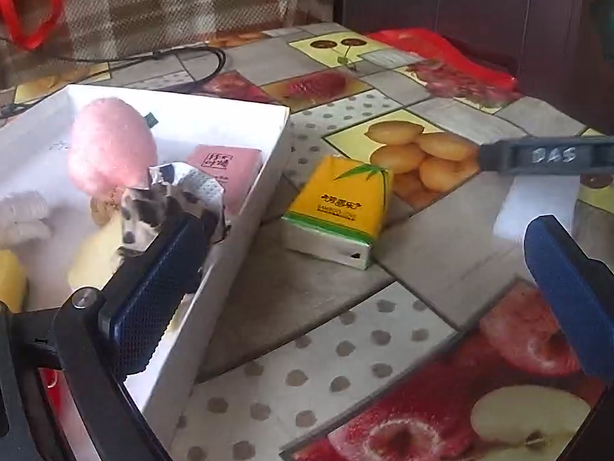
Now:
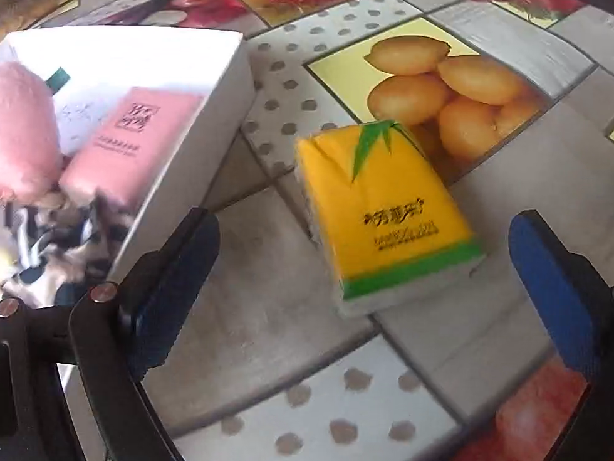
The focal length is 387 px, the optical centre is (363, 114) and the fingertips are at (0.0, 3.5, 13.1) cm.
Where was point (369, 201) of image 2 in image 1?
[375, 201]
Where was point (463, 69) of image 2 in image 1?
[434, 141]
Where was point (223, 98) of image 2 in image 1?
[279, 151]
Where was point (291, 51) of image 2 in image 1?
[310, 128]
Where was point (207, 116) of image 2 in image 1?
[274, 158]
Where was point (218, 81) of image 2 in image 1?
[278, 139]
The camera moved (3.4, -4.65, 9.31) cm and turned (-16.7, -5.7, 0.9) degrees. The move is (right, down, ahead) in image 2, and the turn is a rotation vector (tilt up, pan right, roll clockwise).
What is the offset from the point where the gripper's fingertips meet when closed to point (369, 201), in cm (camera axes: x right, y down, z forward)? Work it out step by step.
Same point in image 1: (375, 201)
Lens distortion: small
Without the rotation = (375, 201) rotated by (16.7, 5.7, -0.9) degrees = (414, 86)
Shift in y = 86 − 201 = -115 px
Pixels from centre = 86 − 114 = -28 px
Depth = (focal length × move down − pixels from centre × move ahead) / shift = (387 × (-4.65) − (-28) × 9.31) / (-115) = (-1799.55 − (-260.68)) / (-115) = -1538.87 / (-115) = 13.4 cm
Right of the camera = (x − centre x) × depth / focal length = (369 − 363) × 13.4 / 387 = 0.2 cm
Down from the camera = (y − centre y) × depth / focal length = (201 − 114) × 13.4 / 387 = 3.0 cm
From the fingertips = (right, down, depth) − fingertips = (0.2, 3.0, 13.4) − (0.0, 3.5, 13.1) = (0.2, -0.5, 0.3) cm
Between the fingers? yes
